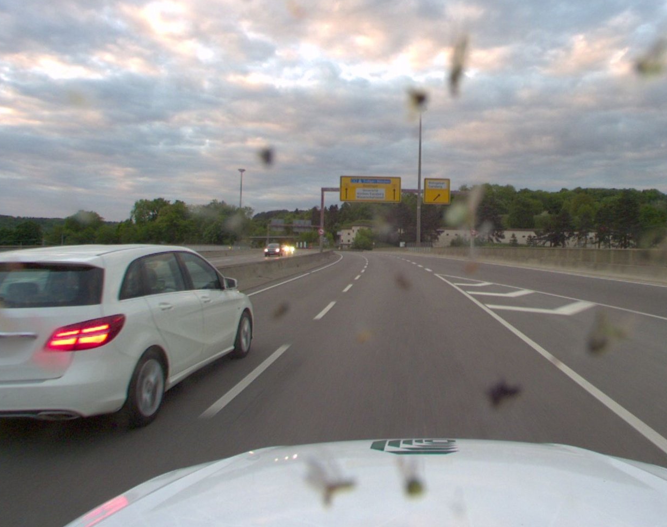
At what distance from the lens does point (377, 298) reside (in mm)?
14449

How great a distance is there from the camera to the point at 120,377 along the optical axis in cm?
435

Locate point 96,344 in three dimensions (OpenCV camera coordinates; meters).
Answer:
(-1.66, 0.56, 4.07)

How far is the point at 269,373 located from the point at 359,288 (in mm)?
11381

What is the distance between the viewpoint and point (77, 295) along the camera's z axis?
13.1 ft

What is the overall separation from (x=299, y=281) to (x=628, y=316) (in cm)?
1408

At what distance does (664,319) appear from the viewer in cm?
932

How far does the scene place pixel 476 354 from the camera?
6974mm

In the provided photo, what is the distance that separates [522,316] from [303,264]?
2462cm

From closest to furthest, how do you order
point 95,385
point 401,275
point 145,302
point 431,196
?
1. point 95,385
2. point 145,302
3. point 401,275
4. point 431,196

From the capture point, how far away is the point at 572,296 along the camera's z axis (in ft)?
45.0

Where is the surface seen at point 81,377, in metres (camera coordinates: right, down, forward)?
(-1.67, 0.76, 3.86)

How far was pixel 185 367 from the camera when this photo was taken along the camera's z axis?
18.1 feet

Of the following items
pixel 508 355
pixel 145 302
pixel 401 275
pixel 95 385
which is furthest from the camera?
pixel 401 275

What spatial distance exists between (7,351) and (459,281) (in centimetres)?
1747

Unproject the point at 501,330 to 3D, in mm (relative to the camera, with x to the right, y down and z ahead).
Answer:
(2966, 1149, 8763)

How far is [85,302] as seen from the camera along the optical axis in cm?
407

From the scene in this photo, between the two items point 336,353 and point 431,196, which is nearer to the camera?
point 336,353

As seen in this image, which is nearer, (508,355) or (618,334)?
(508,355)

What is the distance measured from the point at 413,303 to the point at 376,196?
36.6 m

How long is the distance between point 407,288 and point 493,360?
10679 millimetres

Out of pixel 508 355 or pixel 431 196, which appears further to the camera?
pixel 431 196

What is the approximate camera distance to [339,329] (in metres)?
9.51
